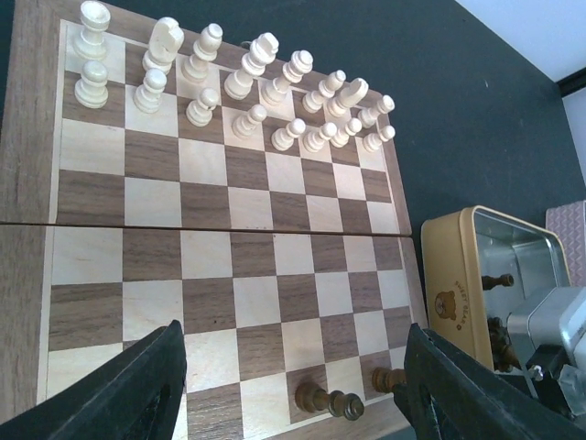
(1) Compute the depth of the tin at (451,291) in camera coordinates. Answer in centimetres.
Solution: 32.4 centimetres
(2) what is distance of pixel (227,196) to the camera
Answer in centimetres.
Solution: 23.0 centimetres
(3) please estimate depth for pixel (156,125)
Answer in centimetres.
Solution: 21.7 centimetres
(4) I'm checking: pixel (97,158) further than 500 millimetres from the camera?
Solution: no
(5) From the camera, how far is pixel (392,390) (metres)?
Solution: 0.243 metres
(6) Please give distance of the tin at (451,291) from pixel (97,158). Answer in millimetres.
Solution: 298 millimetres
